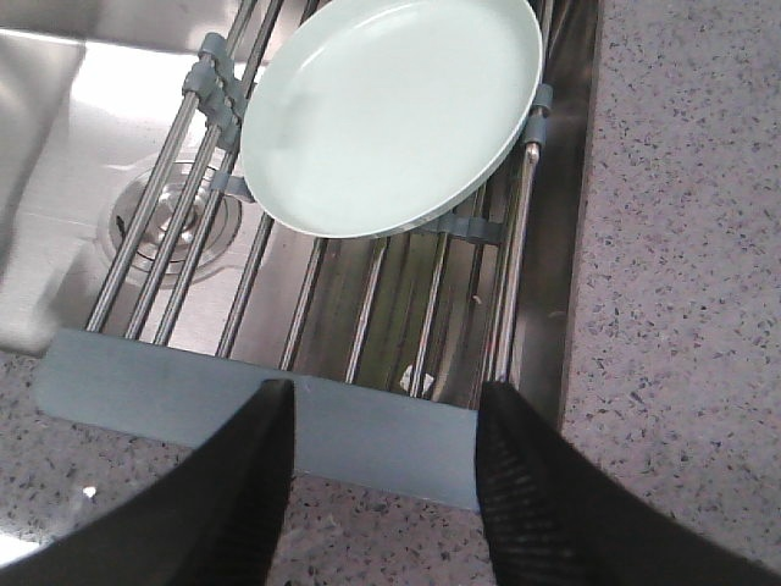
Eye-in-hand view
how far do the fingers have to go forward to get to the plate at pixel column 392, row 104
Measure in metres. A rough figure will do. 0.28 metres.
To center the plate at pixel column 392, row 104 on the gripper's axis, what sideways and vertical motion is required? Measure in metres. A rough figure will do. Right 0.01 metres / up 0.03 metres.
